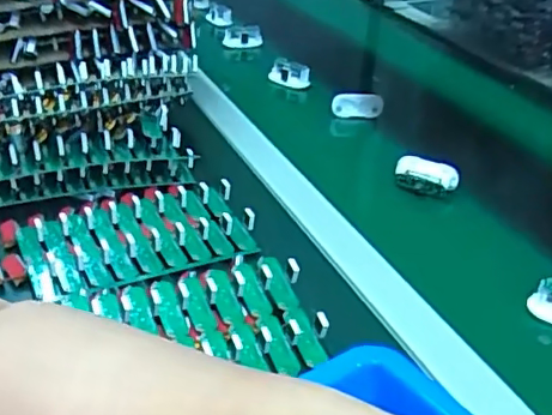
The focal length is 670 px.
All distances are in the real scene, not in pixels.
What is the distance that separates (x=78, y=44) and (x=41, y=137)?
0.503 feet

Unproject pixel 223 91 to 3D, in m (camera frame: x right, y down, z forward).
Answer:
(-0.070, -0.149, 0.869)

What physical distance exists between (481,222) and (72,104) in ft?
1.329

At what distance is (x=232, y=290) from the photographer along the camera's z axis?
1.614ft

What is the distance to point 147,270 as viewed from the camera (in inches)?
20.80

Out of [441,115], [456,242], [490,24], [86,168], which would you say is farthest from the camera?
[490,24]

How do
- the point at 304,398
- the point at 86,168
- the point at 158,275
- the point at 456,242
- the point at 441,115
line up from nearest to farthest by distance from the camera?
the point at 304,398
the point at 158,275
the point at 86,168
the point at 456,242
the point at 441,115

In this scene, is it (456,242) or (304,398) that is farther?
(456,242)

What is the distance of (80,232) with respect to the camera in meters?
0.555

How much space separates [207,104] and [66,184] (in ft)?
0.802

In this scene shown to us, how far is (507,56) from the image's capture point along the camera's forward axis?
3.222ft

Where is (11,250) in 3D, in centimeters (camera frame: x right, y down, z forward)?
(-22.4, 3.6, 54.8)

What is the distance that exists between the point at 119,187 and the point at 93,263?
120 mm

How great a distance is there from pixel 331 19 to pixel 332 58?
0.253 metres

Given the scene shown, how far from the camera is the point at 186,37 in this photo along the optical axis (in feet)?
2.526

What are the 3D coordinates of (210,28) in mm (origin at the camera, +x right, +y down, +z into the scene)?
(-113, -301, 1137)

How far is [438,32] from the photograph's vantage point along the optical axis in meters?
1.148

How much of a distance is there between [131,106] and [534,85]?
0.551m

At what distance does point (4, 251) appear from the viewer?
0.548 metres

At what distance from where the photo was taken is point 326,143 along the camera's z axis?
860 millimetres

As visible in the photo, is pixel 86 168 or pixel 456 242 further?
pixel 456 242

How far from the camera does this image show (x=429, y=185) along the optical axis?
666 mm

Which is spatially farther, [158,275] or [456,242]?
[456,242]
